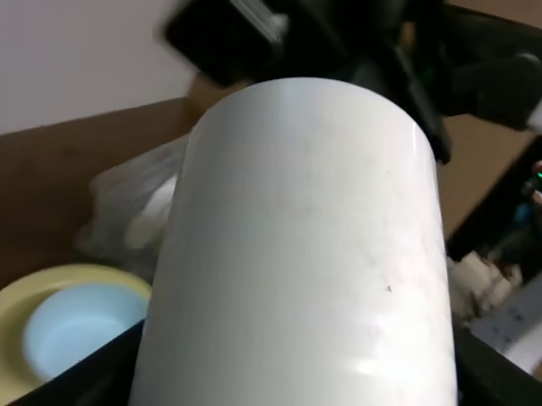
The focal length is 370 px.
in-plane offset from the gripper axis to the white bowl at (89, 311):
0.23m left, then 0.21m down
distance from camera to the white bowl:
0.40m
